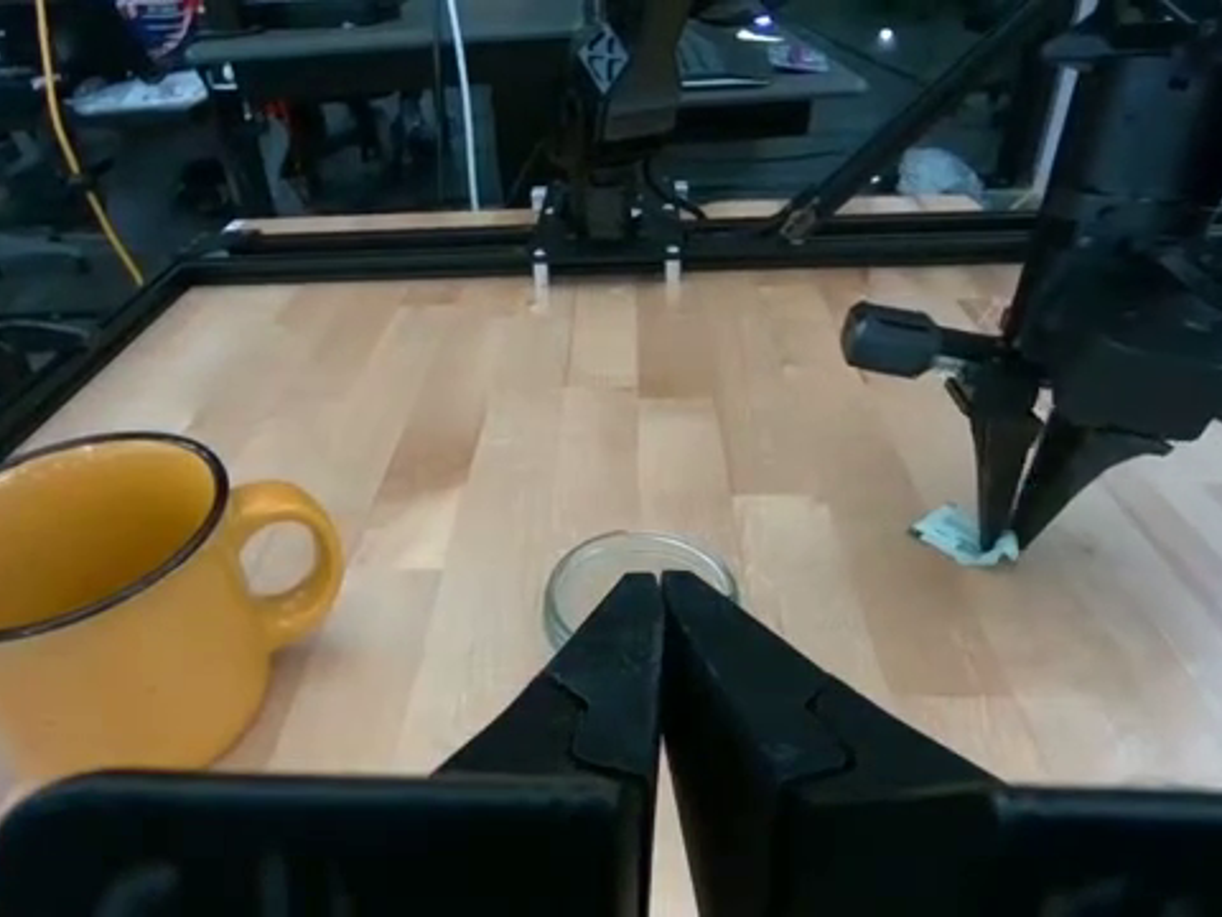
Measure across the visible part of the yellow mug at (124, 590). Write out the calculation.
True size ≈ 13.4 cm
Edges: (5, 466), (249, 719)
Apparent size = √((249 - 5)² + (719 - 466)²) = 351 px
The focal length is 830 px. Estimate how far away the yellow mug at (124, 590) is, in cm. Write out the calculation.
Distance = focal length · true size / apparent size = 830 · 13.4 / 351 = 31.7 cm
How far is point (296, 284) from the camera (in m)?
0.730
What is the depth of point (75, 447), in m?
0.323
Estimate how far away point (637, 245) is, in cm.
68.7
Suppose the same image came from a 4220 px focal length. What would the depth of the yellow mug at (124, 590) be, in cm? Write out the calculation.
Distance = focal length · true size / apparent size = 4220 · 13.4 / 351 = 161.1 cm
